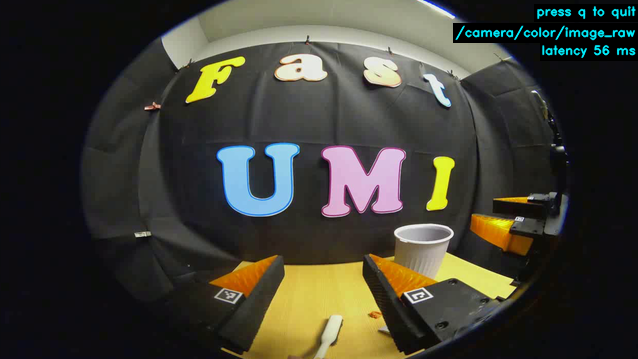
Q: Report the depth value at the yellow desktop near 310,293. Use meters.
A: 0.424 m
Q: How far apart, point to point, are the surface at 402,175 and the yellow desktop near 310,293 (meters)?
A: 0.611 m
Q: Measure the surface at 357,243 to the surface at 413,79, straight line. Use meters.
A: 0.946 m
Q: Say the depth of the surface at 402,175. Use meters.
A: 0.605 m
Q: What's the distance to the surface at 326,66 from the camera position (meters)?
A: 0.534 m
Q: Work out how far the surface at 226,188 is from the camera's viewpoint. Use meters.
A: 0.539 m
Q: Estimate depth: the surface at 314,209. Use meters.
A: 0.583 m
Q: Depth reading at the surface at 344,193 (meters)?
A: 0.587 m
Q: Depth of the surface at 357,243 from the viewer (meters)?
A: 0.607 m
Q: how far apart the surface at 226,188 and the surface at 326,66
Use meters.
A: 0.685 m
